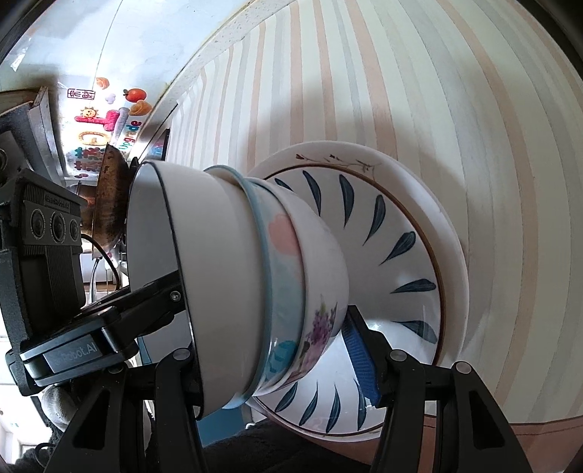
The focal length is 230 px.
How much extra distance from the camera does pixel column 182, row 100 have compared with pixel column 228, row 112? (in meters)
0.130
